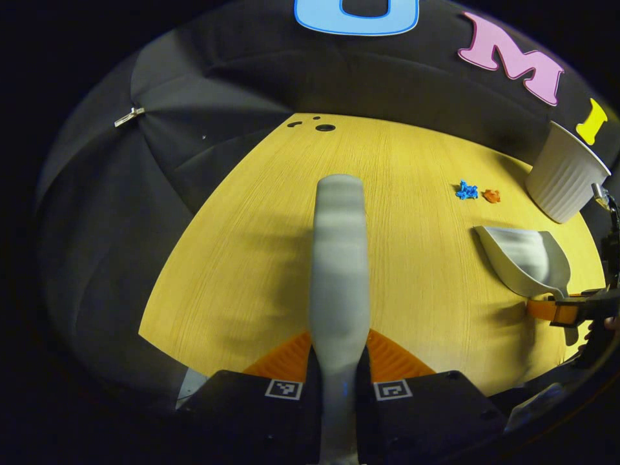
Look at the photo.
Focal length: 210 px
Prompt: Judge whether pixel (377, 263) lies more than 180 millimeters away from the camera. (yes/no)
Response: yes

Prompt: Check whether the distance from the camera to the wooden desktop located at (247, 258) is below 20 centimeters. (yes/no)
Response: no

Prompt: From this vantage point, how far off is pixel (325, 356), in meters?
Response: 0.096 meters

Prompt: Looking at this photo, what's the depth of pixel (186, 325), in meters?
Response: 0.207 meters

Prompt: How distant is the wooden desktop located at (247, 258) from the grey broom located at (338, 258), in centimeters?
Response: 18.0 centimeters

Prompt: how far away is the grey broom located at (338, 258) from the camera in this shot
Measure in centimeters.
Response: 12.1 centimeters

